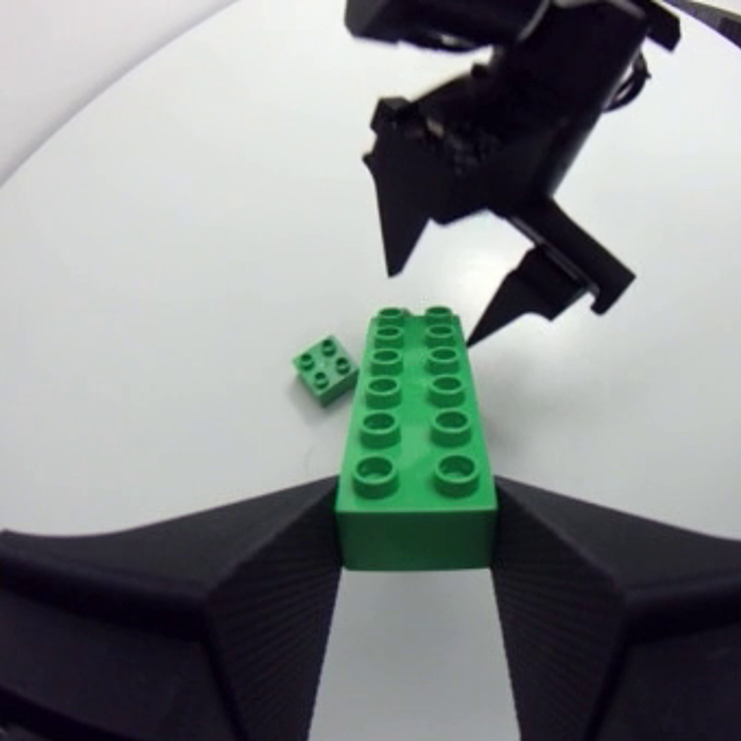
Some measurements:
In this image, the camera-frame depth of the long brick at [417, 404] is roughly 12.2 cm.
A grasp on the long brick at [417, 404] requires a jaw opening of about 3.1 cm.
